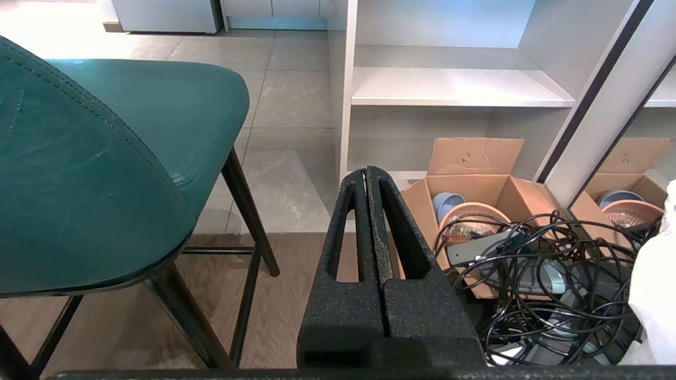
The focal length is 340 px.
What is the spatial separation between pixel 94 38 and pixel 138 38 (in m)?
0.272

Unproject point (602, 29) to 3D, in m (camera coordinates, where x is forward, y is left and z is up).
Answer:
(0.742, -0.580, 0.355)

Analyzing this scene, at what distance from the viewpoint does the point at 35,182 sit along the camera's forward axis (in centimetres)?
21.1

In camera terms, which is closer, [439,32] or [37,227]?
[37,227]

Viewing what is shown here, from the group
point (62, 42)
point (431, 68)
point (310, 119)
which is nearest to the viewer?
point (431, 68)

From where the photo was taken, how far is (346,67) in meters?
0.723

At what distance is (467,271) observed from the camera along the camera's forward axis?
0.680m

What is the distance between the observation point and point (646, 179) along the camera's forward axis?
102.5 centimetres

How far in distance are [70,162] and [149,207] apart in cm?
8.7

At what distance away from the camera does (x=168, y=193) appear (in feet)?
1.042

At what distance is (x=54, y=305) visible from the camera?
2.878 feet

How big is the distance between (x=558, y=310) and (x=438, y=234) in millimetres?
285

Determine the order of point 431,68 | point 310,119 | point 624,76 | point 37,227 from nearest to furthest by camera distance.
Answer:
point 37,227 < point 624,76 < point 431,68 < point 310,119

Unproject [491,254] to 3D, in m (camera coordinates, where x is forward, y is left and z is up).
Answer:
(0.760, -0.339, -0.146)

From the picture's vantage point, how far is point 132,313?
86.9 centimetres

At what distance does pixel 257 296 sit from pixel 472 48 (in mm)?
969

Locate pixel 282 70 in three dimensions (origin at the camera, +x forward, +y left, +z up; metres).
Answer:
(1.929, 0.338, 0.678)

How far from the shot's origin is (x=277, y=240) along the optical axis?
3.469ft

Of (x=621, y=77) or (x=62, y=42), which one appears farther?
(x=62, y=42)

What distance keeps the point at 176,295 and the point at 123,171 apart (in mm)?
239

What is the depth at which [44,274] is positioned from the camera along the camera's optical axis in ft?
0.896

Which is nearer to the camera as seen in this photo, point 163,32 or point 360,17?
point 360,17

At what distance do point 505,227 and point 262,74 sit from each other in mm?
1526
